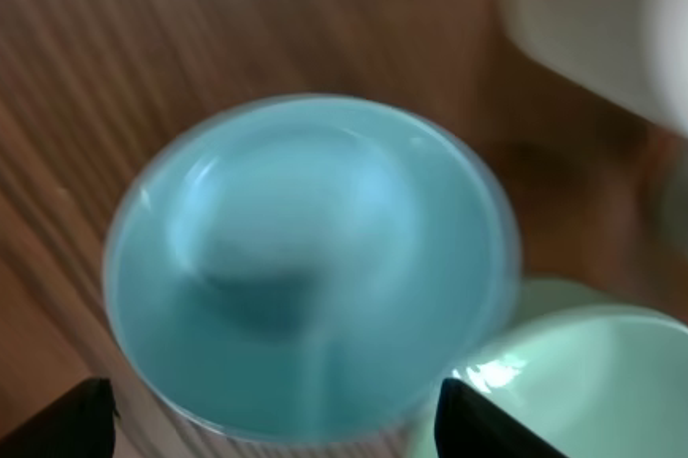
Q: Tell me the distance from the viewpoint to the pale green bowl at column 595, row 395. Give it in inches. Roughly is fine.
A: In camera coordinates, the pale green bowl at column 595, row 395 has a depth of 9 inches.
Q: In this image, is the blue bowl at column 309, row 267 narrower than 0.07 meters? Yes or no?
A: no
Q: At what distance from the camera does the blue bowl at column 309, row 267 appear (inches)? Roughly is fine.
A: The z-distance from the camera to the blue bowl at column 309, row 267 is 8 inches.
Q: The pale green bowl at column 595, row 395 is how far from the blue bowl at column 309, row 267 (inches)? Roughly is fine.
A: distance from the blue bowl at column 309, row 267 to the pale green bowl at column 595, row 395 is roughly 6 inches
